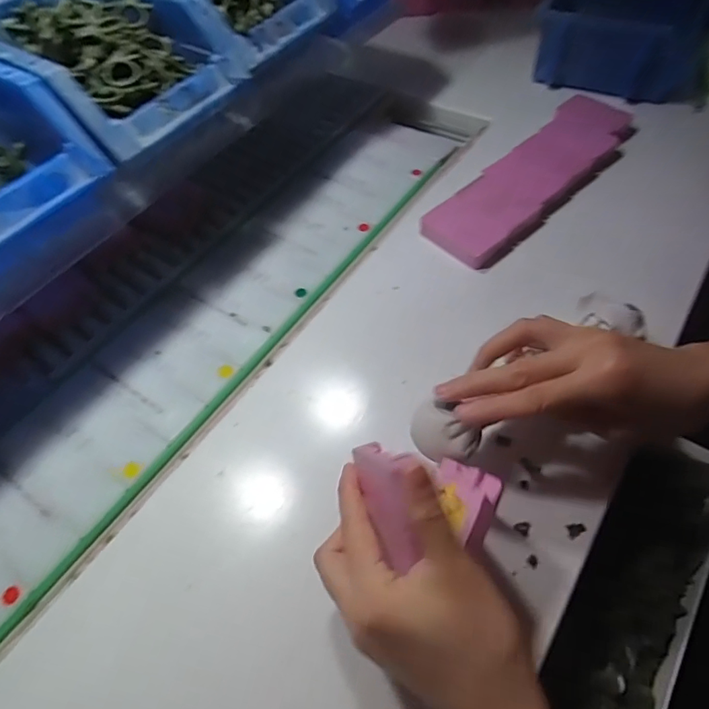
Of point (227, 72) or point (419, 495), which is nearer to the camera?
point (419, 495)

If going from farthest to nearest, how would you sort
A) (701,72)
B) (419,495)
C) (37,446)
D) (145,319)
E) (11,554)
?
(701,72) > (145,319) > (37,446) > (11,554) > (419,495)

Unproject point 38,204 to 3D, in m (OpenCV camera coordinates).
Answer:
(-0.191, -0.091, 0.288)

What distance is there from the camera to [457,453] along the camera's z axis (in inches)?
11.21

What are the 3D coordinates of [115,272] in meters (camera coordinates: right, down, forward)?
(-0.225, -0.077, 0.449)

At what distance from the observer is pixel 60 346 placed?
407 mm

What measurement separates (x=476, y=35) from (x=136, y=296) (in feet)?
1.83

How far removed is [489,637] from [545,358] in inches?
5.71

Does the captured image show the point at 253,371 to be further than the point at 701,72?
No

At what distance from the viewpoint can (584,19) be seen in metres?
0.48

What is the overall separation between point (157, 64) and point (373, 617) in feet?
1.25

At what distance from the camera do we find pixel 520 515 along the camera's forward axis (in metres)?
0.30

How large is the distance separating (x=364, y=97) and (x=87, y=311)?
40.9cm

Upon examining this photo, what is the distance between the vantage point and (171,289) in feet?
1.41

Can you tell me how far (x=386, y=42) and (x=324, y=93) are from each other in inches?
5.14

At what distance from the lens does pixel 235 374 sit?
0.37m

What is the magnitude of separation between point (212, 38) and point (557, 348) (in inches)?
12.65

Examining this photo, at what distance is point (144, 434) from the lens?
34.7cm

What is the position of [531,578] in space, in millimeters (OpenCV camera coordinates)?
(105, 133, 283)

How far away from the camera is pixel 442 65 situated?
0.62 metres

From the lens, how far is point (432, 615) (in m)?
0.20

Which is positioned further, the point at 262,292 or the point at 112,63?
the point at 262,292

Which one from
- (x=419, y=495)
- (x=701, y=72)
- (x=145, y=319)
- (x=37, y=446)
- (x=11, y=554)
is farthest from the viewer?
(x=701, y=72)
